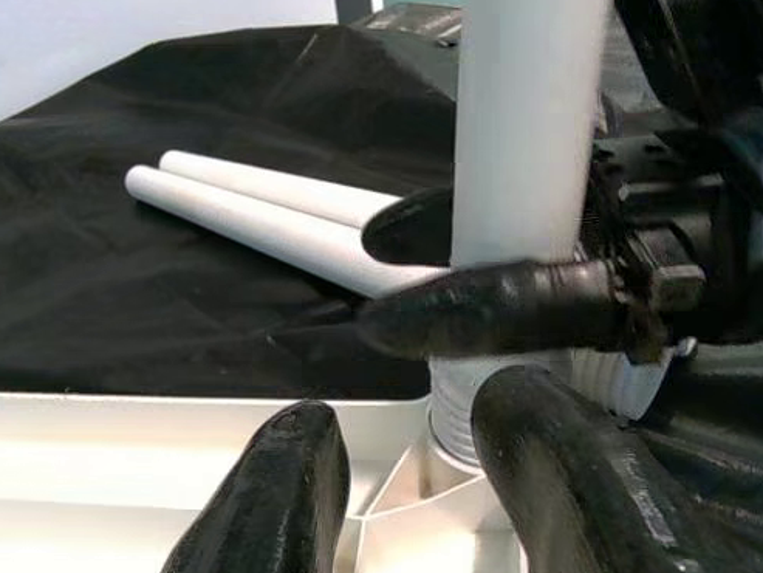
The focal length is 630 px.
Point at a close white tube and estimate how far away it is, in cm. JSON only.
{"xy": [325, 250], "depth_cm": 32.3}
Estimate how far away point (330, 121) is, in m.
0.455
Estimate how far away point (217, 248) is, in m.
0.365
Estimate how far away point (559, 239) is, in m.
0.163
